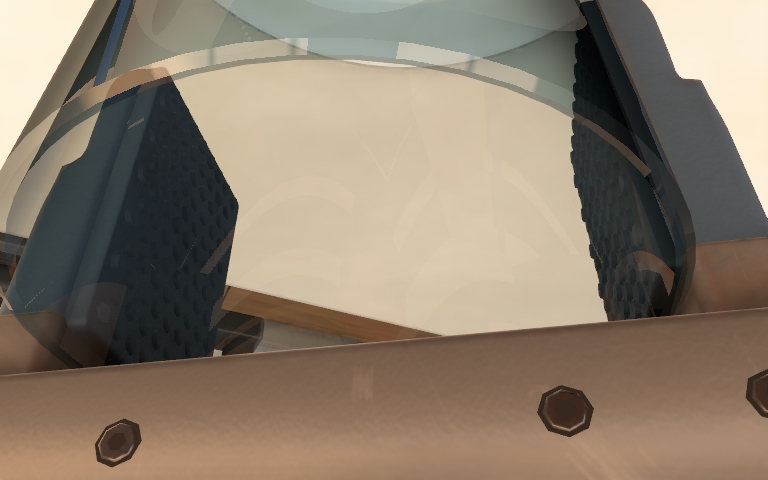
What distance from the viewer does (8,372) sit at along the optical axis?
83 millimetres

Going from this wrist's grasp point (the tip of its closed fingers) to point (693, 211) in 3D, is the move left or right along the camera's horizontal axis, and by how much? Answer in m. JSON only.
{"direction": "right", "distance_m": 0.036}

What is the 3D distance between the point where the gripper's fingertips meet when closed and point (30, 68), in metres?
0.335

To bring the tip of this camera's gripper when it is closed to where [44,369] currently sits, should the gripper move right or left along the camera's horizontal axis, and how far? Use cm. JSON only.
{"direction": "left", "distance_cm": 4.1}

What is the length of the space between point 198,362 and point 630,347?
43 mm

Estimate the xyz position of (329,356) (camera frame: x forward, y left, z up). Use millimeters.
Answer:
(70, 6, -12)

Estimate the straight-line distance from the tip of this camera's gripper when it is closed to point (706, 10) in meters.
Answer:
0.300

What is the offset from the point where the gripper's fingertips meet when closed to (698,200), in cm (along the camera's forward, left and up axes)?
(-4.9, -3.7, -1.8)

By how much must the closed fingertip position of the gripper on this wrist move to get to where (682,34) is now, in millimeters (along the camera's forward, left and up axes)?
(241, -160, 87)

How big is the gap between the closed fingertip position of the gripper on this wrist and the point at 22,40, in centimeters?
32.4

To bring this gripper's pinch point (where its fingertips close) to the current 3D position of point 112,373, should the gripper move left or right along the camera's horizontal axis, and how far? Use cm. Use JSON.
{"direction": "left", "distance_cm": 2.9}

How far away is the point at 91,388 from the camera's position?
0.073 m

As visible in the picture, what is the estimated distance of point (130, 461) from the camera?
67 millimetres

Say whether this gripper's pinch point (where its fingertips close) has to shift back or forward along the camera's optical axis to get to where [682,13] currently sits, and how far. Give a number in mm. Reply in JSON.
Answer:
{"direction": "forward", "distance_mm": 231}

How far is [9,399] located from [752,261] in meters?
0.081

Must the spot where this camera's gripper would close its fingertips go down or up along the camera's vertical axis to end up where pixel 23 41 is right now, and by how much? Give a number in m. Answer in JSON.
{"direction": "up", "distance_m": 0.085}

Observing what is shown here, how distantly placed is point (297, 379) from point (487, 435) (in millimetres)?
20

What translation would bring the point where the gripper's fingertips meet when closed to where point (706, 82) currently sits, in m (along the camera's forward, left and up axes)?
(0.266, -0.185, 0.067)

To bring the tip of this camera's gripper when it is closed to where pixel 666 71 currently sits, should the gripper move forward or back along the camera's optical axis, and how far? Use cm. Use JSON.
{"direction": "back", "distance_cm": 3.4}

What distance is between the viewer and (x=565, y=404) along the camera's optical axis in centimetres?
6.2
